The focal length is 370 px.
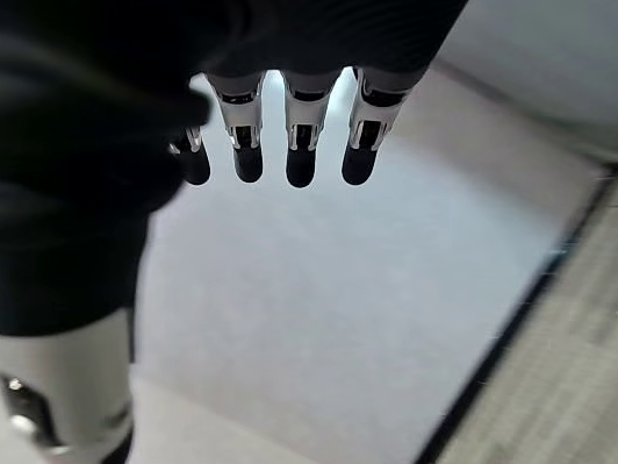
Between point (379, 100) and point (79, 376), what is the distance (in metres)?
0.151

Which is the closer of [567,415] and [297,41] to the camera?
[297,41]

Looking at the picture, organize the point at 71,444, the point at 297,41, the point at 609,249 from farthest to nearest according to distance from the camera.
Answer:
the point at 609,249 → the point at 71,444 → the point at 297,41

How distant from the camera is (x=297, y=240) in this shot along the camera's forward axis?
1030 millimetres

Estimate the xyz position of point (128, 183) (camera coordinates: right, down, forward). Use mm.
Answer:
(-31, -9, 62)

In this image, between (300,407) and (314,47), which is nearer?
(314,47)

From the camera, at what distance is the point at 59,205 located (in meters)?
0.055

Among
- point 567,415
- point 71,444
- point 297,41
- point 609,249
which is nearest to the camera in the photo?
point 297,41

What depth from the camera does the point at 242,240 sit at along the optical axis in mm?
1033

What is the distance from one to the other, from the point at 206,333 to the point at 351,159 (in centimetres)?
96.4

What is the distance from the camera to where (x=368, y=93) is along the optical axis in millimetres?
162

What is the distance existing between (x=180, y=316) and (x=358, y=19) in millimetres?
1082

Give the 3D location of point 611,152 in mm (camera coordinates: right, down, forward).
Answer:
(712, -182, 964)

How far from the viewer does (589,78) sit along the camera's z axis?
0.769 metres

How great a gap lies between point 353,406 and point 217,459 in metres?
0.405

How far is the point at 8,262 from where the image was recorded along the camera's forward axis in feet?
0.197

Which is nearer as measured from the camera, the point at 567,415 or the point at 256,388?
the point at 567,415

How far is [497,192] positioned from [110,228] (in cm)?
108.9

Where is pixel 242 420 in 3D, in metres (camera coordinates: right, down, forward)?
(-0.197, 0.561, 1.041)

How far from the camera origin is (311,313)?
1035 mm

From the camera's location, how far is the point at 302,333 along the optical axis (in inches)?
40.83

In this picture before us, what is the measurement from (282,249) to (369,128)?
86.1 centimetres

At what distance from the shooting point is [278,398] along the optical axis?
104.4 cm
